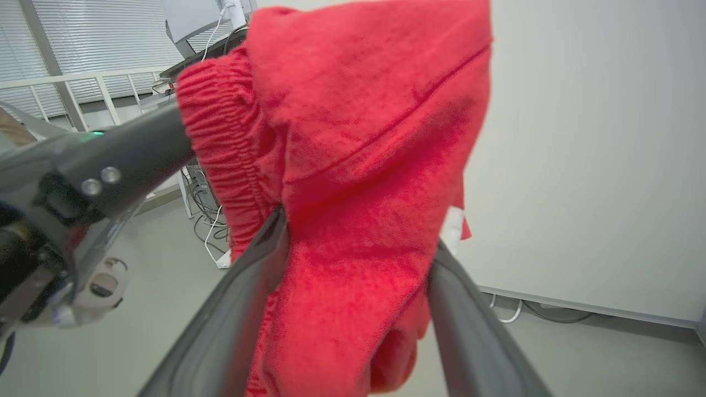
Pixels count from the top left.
From the lens, the spot at pixel (69, 91) is about 1.75 m away.
From the lens, the spot at pixel (591, 223) is about 0.52 m away.
From the lens, the spot at pixel (183, 263) is about 1.33 m away.
From the lens, the spot at pixel (300, 134) is about 0.08 m away.
From the lens, the spot at pixel (514, 239) is about 0.62 m away.
From the lens, the spot at pixel (410, 118) is about 0.08 m away.
The camera is separated from the spot at pixel (595, 127) by 0.46 m.
